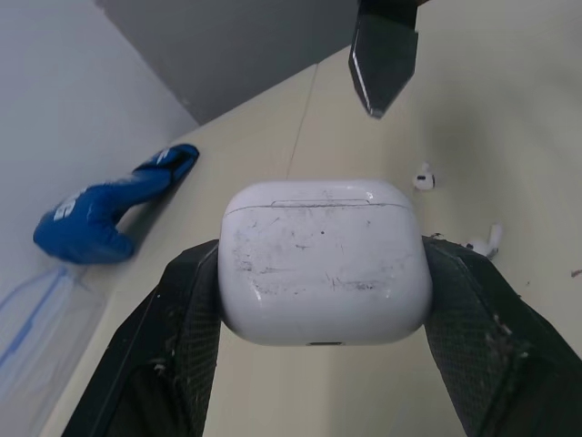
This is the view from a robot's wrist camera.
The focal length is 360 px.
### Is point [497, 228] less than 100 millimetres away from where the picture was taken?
no

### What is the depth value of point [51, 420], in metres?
It's 0.377 metres away.

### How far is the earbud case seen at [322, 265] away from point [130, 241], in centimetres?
roughly 52.4 centimetres

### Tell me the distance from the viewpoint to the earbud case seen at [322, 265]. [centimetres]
I'd estimate 8.0 centimetres.

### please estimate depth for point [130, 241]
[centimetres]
Maybe 53.9 centimetres.

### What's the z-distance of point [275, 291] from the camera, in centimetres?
About 7.7 centimetres.

